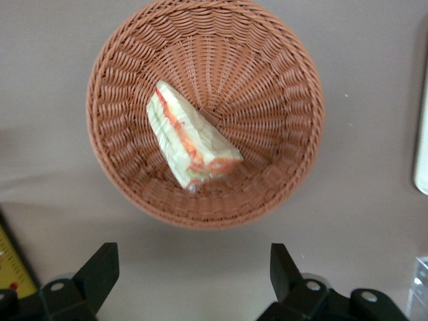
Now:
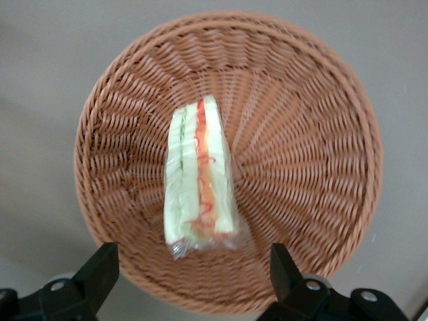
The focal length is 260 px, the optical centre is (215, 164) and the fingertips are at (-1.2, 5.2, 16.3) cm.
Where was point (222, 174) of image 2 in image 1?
[192, 128]
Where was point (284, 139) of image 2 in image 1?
[244, 81]
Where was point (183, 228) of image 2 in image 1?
[187, 174]
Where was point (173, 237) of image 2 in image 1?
[184, 182]
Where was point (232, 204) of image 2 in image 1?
[216, 141]
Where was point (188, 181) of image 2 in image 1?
[175, 145]
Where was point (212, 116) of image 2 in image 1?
[168, 94]
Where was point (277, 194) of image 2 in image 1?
[251, 127]
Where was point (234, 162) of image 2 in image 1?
[206, 112]
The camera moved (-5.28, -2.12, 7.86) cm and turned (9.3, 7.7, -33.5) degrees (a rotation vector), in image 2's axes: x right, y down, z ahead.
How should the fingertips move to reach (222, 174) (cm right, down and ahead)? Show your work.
Same point in image 1: (192, 128)
Lens distortion: small
With the camera's turn undone = (192, 128) rotated by (-9.3, -7.7, 33.5) degrees = (171, 151)
Disparity in x = 171 - 222 = -51 px
Pixels from centre = 171 - 215 = -44 px
Depth = (focal length * move right - pixels from centre * move ahead) / disparity = (260 * (-5.28) - (-44) * 7.86) / (-51) = (-1372.8 - (-345.84)) / (-51) = -1026.96 / (-51) = 20.1 cm
Right of the camera = (x - centre x) * depth / focal length = (222 - 215) * 20.1 / 260 = 0.5 cm
Down from the camera = (y - centre y) * depth / focal length = (174 - 164) * 20.1 / 260 = 0.8 cm
From the fingertips = (right, down, depth) - fingertips = (0.5, 0.8, 20.1) - (-1.2, 5.2, 16.3) = (1.7, -4.4, 3.8) cm
If I closed now, would that point be between the fingertips? no
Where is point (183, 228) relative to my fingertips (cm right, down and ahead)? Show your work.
Same point in image 1: (187, 174)
Lens distortion: small
With the camera's turn undone = (187, 174) rotated by (-9.3, -7.7, 33.5) degrees = (139, 187)
Disparity in x = 139 - 183 = -44 px
Pixels from centre = 139 - 215 = -76 px
Depth = (focal length * move right - pixels from centre * move ahead) / disparity = (260 * (-5.28) - (-76) * 7.86) / (-44) = (-1372.8 - (-597.36)) / (-44) = -775.44 / (-44) = 17.6 cm
Right of the camera = (x - centre x) * depth / focal length = (183 - 215) * 17.6 / 260 = -2.2 cm
Down from the camera = (y - centre y) * depth / focal length = (228 - 164) * 17.6 / 260 = 4.3 cm
From the fingertips = (right, down, depth) - fingertips = (-2.2, 4.3, 17.6) - (-1.2, 5.2, 16.3) = (-1.0, -0.9, 1.3) cm
If I closed now, would that point be between the fingertips? maybe
